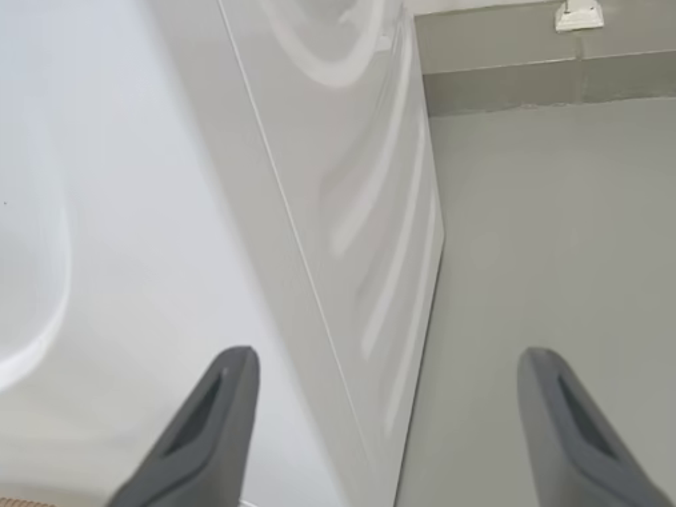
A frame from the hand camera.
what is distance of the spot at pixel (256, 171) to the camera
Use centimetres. About 29.4 centimetres
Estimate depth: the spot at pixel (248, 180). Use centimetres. About 28.7 centimetres
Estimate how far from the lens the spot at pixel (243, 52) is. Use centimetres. About 28.1 centimetres
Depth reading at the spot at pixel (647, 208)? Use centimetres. About 73.2 centimetres
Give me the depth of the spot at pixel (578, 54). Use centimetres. About 90.0 centimetres
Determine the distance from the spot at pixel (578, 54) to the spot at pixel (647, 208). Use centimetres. About 28.3 centimetres
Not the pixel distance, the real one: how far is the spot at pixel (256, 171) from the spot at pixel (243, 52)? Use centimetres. About 5.1 centimetres
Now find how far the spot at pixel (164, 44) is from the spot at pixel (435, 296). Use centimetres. About 50.7 centimetres
